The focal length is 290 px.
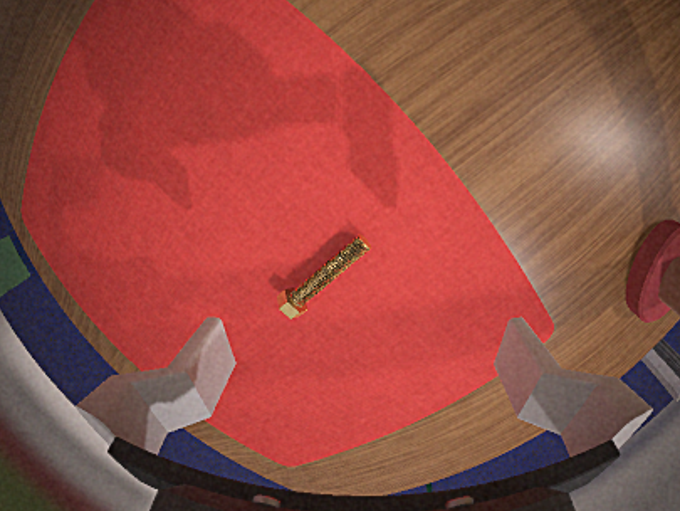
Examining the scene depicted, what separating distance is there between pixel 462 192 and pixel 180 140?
0.157 meters

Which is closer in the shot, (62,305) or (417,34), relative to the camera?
(417,34)

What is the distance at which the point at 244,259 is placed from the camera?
0.164m

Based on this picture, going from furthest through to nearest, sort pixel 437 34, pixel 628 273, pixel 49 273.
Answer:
pixel 49 273 > pixel 628 273 > pixel 437 34

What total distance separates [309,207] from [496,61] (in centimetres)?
12.5

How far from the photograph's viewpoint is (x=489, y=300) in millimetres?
161

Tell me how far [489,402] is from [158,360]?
0.294 meters

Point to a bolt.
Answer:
(321, 278)

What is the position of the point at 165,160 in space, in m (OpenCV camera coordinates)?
(-0.104, -0.054, 0.143)

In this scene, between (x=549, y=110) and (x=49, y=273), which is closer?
(x=549, y=110)

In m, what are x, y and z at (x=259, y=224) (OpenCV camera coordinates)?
(-0.044, -0.017, 0.154)

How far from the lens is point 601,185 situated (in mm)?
123

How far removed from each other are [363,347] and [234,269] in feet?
0.312

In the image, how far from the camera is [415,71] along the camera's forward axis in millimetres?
115

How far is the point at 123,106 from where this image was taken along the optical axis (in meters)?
0.130

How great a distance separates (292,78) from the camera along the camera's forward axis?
0.395ft

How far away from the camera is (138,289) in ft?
0.608

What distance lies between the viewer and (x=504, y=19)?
0.312 feet
